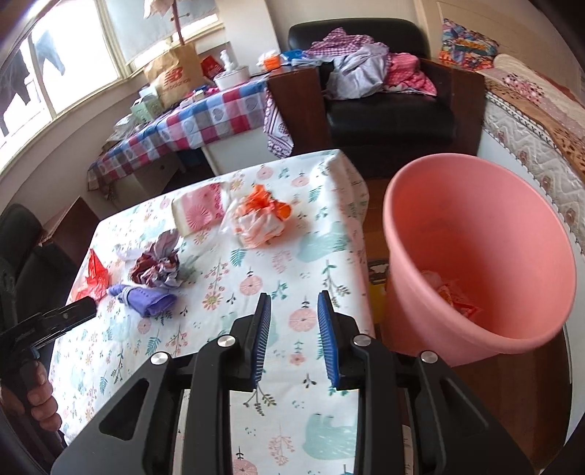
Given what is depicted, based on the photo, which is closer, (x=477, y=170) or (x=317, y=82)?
(x=477, y=170)

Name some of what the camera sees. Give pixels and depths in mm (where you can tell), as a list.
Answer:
- window (66,69)
- black armchair (388,106): 721 mm
- bed (530,110)
- checked cloth (190,128): 840 mm
- paper shopping bag (176,73): 883 mm

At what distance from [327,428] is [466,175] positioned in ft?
0.976

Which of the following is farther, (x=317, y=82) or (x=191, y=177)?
(x=191, y=177)

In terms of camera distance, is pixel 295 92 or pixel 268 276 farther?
pixel 295 92

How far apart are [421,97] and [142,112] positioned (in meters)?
1.506

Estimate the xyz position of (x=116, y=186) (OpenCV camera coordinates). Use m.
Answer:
(-1.154, -0.358, 1.094)

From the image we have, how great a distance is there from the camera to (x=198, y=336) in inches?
7.22

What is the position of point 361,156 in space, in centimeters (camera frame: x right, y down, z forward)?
(28.6, -35.6, 87.5)

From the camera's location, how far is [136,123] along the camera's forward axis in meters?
1.030

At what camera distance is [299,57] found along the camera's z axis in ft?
2.830

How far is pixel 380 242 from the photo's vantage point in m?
0.783

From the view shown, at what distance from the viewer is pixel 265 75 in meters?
0.834

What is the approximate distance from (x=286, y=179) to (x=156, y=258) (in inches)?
7.64

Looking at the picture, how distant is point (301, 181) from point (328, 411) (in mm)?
256

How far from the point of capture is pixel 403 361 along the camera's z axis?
0.228 feet

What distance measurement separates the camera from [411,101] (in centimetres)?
71.8

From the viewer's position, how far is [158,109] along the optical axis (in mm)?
1002
